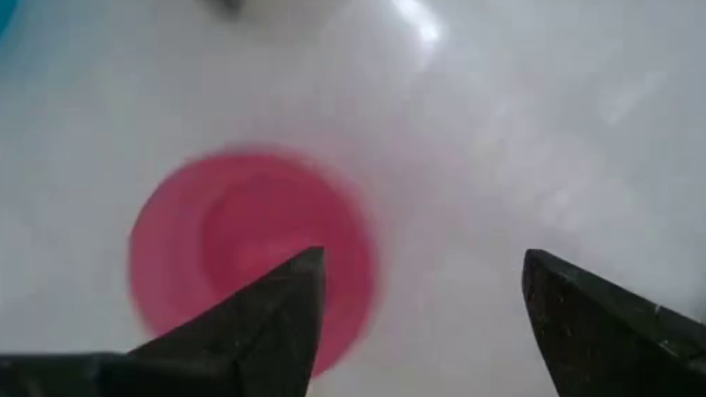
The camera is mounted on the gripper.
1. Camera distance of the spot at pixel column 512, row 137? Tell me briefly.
Depth: 24.3 cm.
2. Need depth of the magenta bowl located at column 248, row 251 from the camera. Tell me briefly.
It's about 25.6 cm away.
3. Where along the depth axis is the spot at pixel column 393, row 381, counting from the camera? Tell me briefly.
27.2 cm from the camera.
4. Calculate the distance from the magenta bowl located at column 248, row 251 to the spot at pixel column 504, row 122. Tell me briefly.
My estimate is 16.0 cm.
